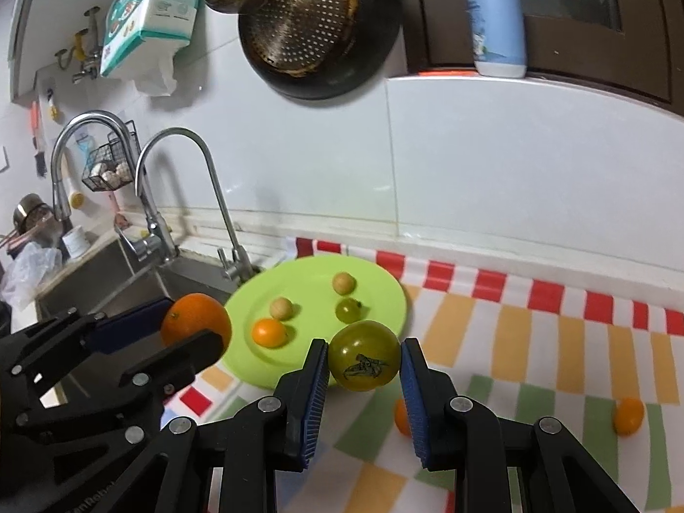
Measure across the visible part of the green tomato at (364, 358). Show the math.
True size ~ 2.9 cm
Edges: (364, 319), (364, 391)
Size in pixels = 391 - 319 = 72 px
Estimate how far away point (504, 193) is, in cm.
30.9
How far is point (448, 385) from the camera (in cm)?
8.8
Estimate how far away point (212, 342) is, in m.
0.12
